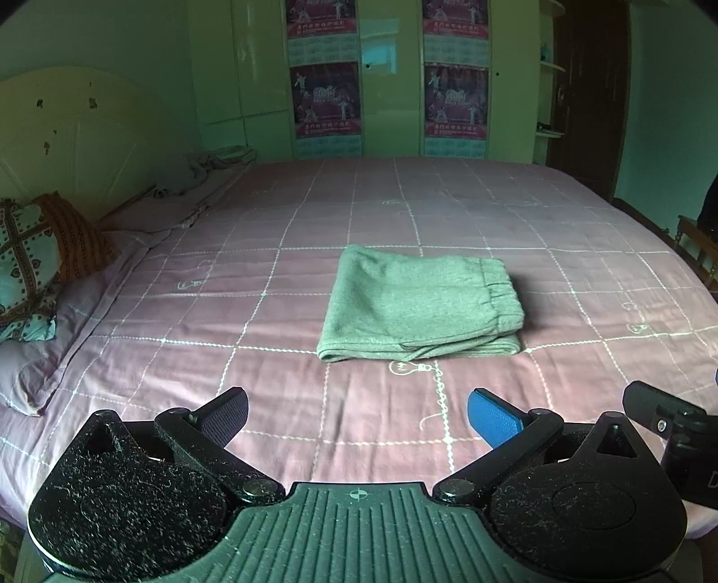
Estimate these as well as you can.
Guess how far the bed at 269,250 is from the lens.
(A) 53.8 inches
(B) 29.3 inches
(B)
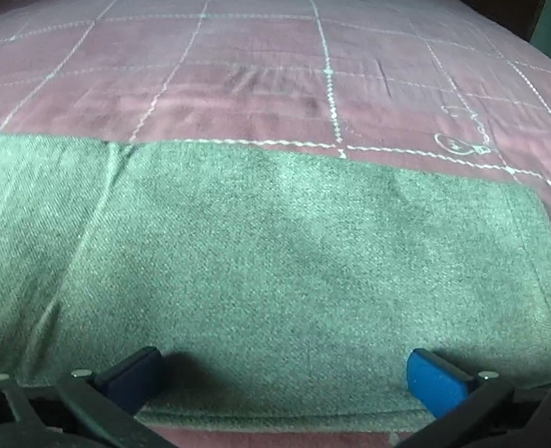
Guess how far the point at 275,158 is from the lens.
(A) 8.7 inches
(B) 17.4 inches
(A)
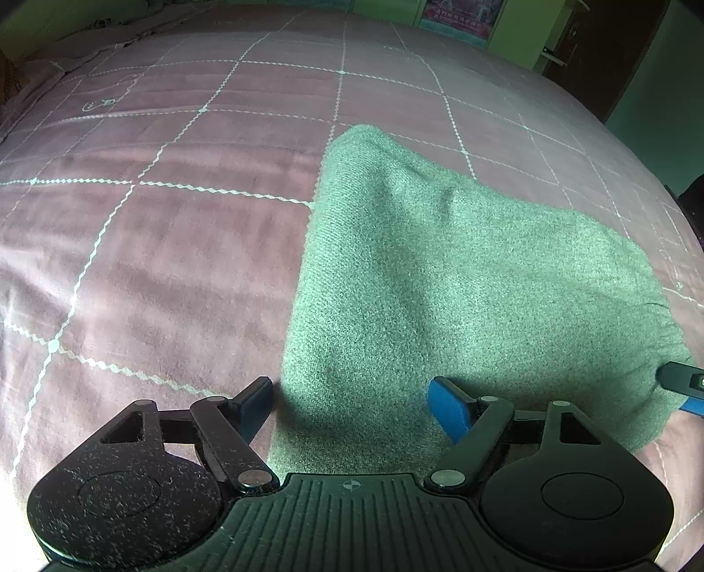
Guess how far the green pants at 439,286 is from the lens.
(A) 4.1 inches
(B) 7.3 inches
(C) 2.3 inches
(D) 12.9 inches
(B)
